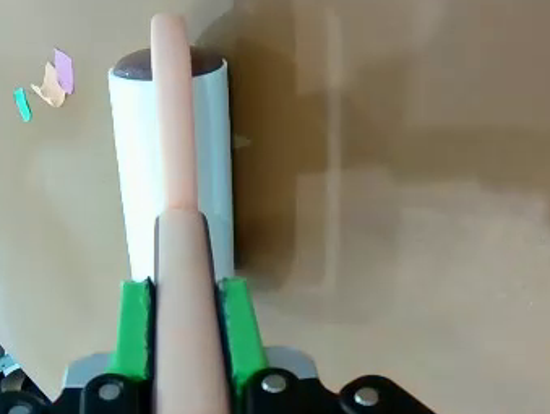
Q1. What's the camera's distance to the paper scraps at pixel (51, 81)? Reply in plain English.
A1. The paper scraps at pixel (51, 81) has a depth from the camera of 33.1 centimeters.

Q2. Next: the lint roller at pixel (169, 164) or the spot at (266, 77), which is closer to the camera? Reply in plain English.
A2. Comparing how far the lint roller at pixel (169, 164) and the spot at (266, 77) are from the camera, the nearer is the lint roller at pixel (169, 164).

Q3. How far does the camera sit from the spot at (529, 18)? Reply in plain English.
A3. Along the camera's viewing axis, the spot at (529, 18) is 13.4 centimeters out.

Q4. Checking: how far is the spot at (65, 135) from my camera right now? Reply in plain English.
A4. Measured from the camera, the spot at (65, 135) is 33.7 centimeters away.

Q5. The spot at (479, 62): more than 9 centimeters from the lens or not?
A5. yes

